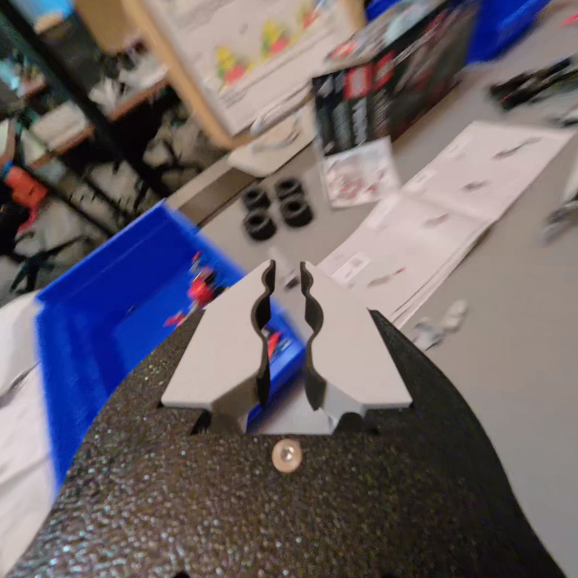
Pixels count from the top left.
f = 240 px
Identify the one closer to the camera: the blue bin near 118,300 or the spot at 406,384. the spot at 406,384
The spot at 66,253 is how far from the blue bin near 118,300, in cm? about 232.8 cm
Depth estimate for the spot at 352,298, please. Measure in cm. about 10.3 cm
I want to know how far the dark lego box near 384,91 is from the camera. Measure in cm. about 35.4 cm
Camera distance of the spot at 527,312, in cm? about 23.7 cm
